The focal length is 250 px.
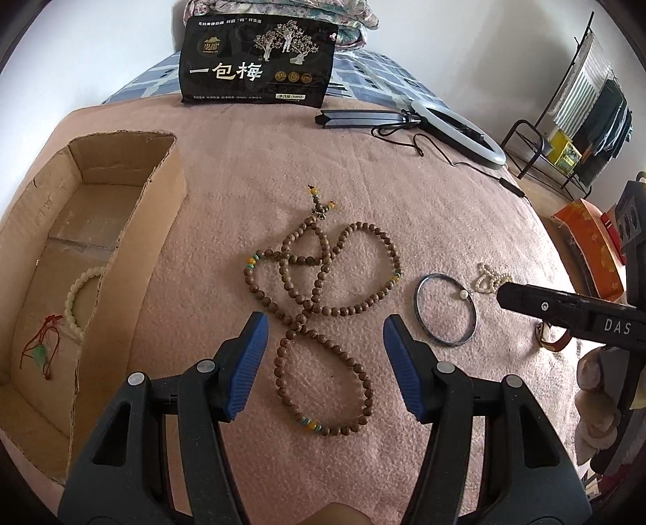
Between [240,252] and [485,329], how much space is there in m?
0.229

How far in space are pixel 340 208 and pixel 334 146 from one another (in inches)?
4.37

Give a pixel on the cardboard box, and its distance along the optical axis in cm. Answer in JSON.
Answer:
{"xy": [133, 258], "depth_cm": 12.1}

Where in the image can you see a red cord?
(40, 353)

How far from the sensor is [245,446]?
0.364ft

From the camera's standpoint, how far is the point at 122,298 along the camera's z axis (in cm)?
11.0

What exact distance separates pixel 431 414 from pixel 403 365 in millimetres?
28

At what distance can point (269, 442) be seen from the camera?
0.116m

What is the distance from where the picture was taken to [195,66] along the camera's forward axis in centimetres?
25.0

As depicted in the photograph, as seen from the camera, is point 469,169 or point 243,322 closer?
point 243,322

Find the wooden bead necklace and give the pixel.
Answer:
(318,306)

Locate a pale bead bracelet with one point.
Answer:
(81,294)

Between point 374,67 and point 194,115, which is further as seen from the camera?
point 374,67

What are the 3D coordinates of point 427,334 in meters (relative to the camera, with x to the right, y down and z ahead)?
(0.082, 0.063, 0.179)

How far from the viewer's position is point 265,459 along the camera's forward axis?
109 mm

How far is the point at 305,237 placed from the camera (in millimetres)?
206

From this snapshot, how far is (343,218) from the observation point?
0.747ft

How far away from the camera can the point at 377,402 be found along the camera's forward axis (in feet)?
0.470

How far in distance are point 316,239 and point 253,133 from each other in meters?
0.177

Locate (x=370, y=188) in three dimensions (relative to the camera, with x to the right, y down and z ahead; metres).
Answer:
(0.050, -0.072, 0.262)

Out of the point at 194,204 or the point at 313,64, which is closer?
the point at 194,204
